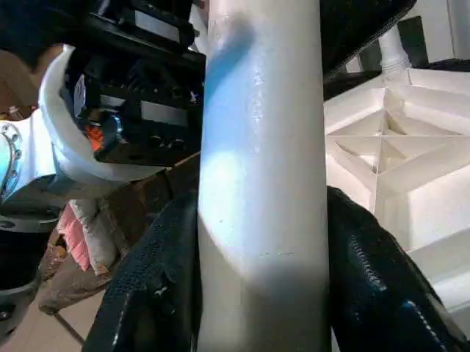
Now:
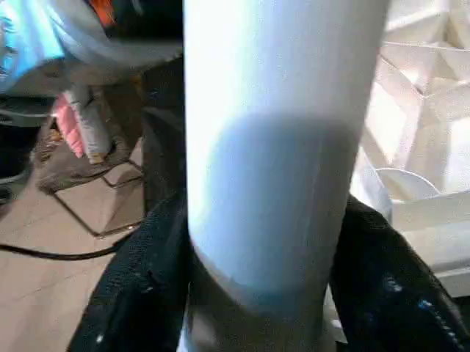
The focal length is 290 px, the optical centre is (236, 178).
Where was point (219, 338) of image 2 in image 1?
out of view
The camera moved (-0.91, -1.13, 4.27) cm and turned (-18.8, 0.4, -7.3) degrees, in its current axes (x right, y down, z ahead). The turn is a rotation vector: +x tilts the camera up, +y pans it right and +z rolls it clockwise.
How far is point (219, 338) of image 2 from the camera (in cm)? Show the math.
Match in image 1: out of view, so can't triangulate
Depth by eye ≈ 7.8 cm
